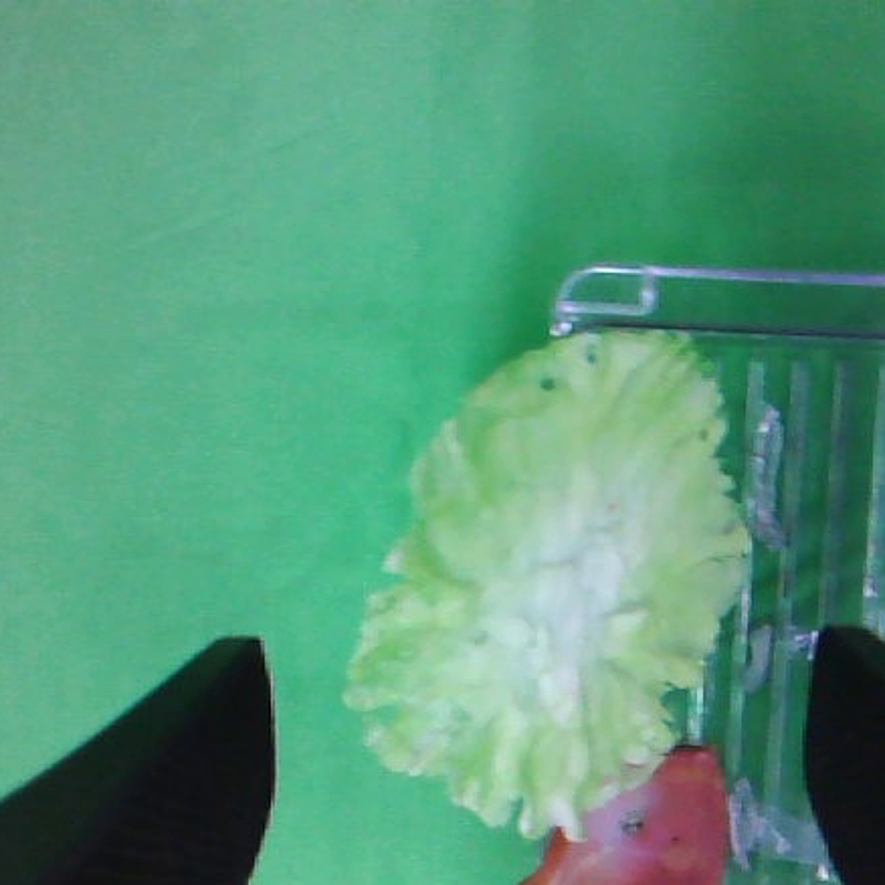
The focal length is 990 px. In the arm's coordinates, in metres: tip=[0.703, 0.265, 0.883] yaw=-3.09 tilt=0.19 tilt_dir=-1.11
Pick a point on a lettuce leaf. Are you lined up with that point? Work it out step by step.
Lettuce leaf: pixel (568, 564)
Spot straight below the gripper: (560, 509)
Gap right in the picture ≈ 0.002 m
Gap up in the picture ≈ -0.014 m
Picture right, in the arm's axes = (cos(yaw), sin(yaw)) = (cos(-3.09), sin(-3.09)) = (-0.999, -0.052)
Picture up, in the arm's axes = (-sin(yaw), cos(yaw)) = (0.052, -0.999)
Move = gap right · picture right + gap up · picture up = 0.002 · (-0.999, -0.052) + (-0.014) · (0.052, -0.999) = (-0.003, 0.014) m
Goal = tip + move = (0.703, 0.265) + (-0.003, 0.014) = (0.700, 0.279) m
Distance to move = √((-0.003)² + 0.014²) = 0.014 m
Lined up (within 0.02 m)? 0.014 < 0.02, so yes
